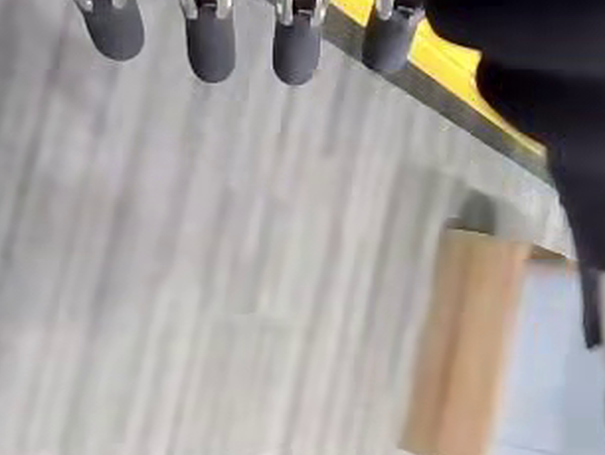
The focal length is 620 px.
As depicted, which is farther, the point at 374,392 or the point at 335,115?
the point at 374,392

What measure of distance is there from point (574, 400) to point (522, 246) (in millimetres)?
305

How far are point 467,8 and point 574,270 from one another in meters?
1.27

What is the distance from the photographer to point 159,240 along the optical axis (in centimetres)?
80.8

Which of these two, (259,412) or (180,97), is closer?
(180,97)

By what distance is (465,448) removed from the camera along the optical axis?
4.299 feet

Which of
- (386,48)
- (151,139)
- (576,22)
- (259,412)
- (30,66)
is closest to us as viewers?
(576,22)

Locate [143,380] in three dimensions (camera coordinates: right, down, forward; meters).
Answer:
(-0.214, 0.206, 0.827)

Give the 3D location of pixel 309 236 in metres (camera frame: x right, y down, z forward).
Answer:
(0.012, 0.016, 1.054)

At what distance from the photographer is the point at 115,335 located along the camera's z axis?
2.565ft

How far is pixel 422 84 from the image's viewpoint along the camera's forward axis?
125.4 centimetres

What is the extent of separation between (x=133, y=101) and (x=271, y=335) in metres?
0.45

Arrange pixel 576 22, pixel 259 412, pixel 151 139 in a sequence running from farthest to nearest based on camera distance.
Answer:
pixel 259 412, pixel 151 139, pixel 576 22

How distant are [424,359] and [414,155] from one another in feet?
1.48

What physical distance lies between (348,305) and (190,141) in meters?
0.50

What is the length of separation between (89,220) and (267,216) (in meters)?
0.31

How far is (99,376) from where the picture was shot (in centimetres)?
77.3

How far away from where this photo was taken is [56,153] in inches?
26.82

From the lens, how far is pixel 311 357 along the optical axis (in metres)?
1.10

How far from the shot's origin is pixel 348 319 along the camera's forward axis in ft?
3.86

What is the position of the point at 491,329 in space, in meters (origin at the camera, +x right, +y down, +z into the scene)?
(0.387, 0.209, 1.308)

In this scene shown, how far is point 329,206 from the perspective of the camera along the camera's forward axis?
1.08 metres
